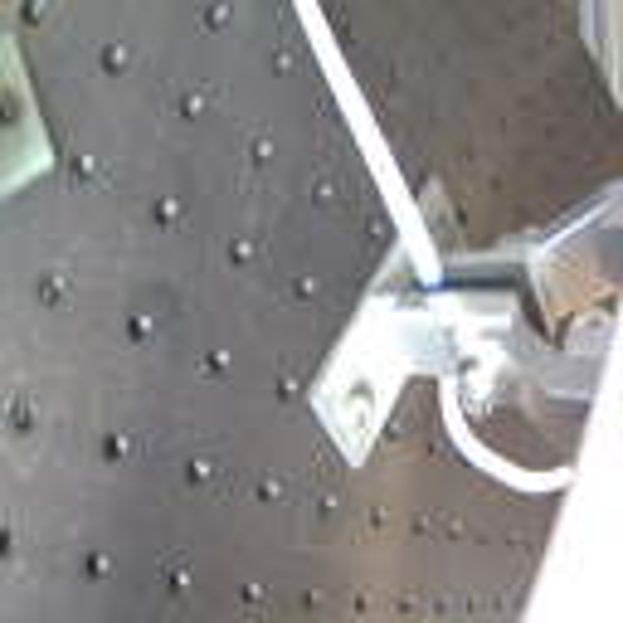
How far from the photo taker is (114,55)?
135mm

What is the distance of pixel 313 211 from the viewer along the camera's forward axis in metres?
0.176

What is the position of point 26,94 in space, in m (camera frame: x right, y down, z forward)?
(-0.073, -0.043, 0.117)

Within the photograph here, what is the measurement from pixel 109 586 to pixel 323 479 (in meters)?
0.077

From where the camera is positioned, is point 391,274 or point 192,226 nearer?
point 192,226

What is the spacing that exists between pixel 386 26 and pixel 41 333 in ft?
0.520

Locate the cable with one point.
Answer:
(367, 148)

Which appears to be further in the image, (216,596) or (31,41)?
(216,596)

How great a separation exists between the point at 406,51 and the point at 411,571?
0.537 feet

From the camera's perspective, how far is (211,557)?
5.89 inches

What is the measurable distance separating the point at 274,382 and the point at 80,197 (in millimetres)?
74

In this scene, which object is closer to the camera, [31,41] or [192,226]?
[31,41]

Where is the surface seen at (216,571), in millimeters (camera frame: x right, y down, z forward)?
(-28, 59, 150)

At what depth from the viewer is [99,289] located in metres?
0.132

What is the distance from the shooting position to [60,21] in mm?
125

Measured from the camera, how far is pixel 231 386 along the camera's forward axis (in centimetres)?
15.6

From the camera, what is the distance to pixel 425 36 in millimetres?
216

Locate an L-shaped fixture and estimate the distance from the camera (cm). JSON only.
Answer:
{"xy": [367, 391], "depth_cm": 18.6}

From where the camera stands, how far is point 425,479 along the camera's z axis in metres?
0.207
